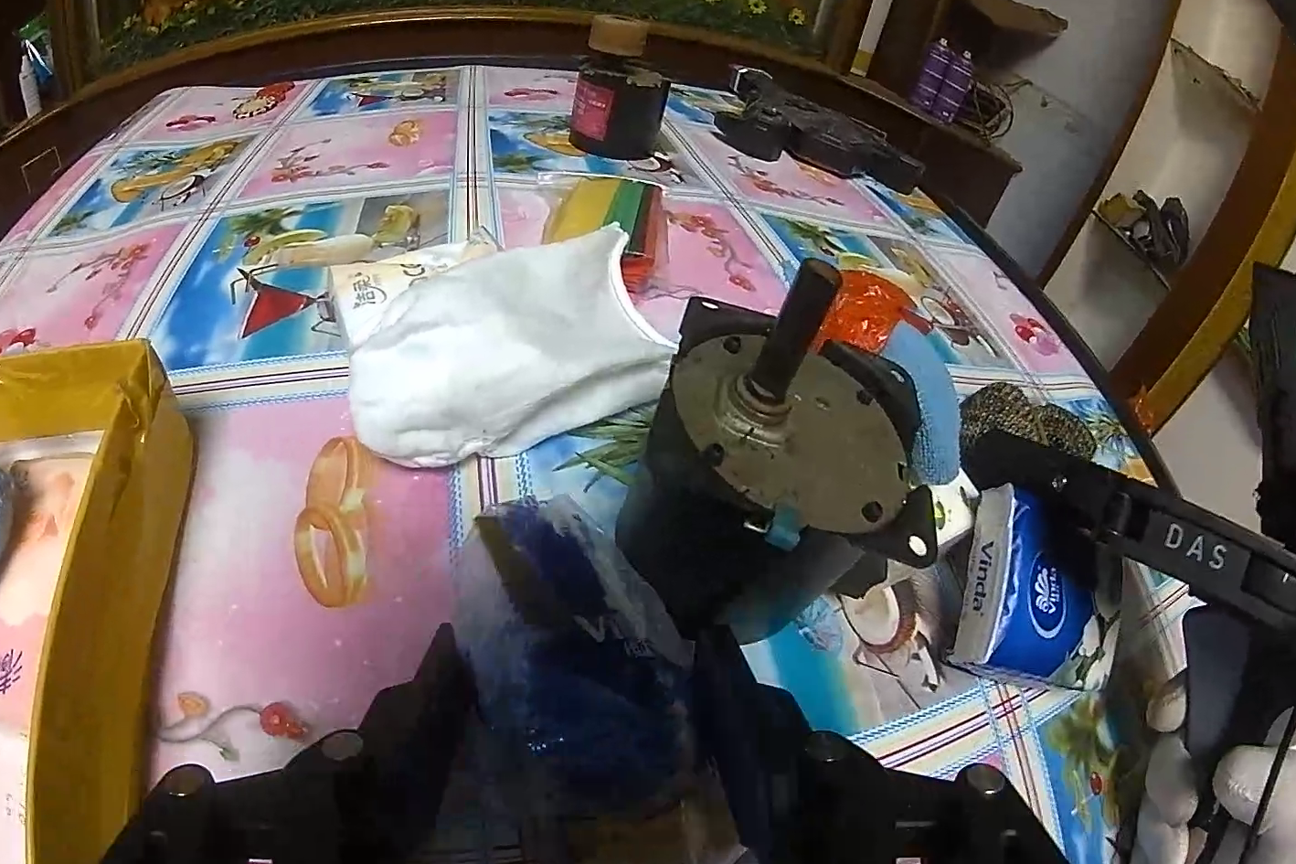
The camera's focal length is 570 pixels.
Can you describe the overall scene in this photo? A table with a colourful patterned cover of pink and blue panels is crowded with household items and a dark motor-like object. Around it are a white cloth item, tissue packs, a yellow-edged box and a dark bottle. Shelves and a framed picture are visible in the background.
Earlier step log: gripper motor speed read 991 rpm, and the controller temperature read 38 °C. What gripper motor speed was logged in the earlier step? The logged gripper motor speed was 991 rpm.
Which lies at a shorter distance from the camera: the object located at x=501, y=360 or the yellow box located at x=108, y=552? the yellow box
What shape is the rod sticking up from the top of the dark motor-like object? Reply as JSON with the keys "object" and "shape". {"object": "rod", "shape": "cylindrical"}
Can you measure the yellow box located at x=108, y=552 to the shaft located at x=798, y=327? 15.0 cm
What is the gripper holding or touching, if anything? It seems to have a blue, plastic-wrapped pack between its jaws.
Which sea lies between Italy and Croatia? The Adriatic Sea
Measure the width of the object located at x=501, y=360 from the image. 5.7 cm
